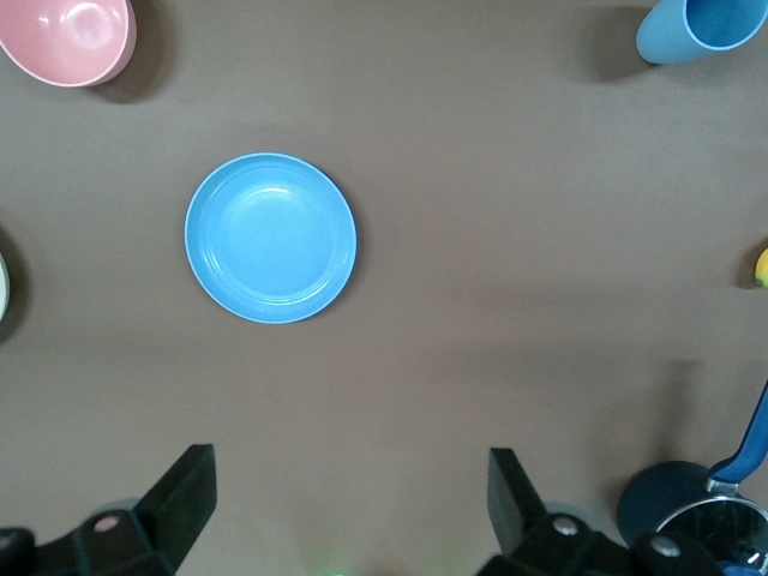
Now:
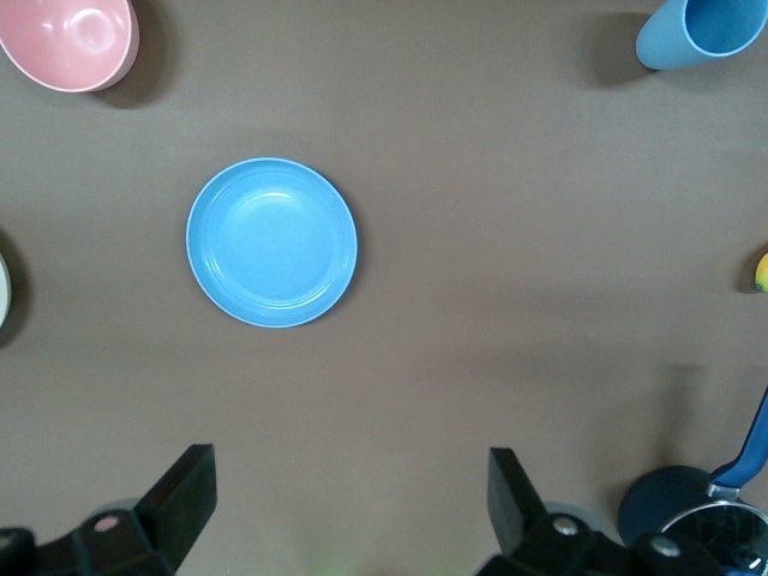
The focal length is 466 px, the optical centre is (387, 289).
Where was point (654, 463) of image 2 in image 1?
[653, 459]
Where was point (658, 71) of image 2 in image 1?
[658, 65]
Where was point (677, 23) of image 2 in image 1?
[678, 17]
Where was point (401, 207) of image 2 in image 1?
[400, 202]
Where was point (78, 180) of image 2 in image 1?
[76, 176]
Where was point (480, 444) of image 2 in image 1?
[480, 442]
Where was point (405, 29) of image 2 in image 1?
[404, 23]
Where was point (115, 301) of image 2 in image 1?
[114, 297]
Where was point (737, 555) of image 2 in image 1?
[736, 549]
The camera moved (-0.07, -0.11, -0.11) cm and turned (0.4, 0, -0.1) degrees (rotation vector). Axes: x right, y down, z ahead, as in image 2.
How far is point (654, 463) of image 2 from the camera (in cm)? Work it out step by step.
Same point in image 1: (653, 459)
Lens distortion: small
Without the rotation = (653, 459) rotated by (-0.4, 0, 0.1) degrees = (653, 463)
Parallax in x = 653 - 654 = -1 px, too small to triangulate
Depth: about 62.0 cm
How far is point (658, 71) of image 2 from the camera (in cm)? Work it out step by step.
Same point in image 1: (658, 65)
Lens distortion: small
Without the rotation = (658, 65) rotated by (-0.4, 0, 0.1) degrees = (657, 69)
Parallax in y = 69 - 71 = -2 px, too small to triangulate
Depth: about 51.7 cm
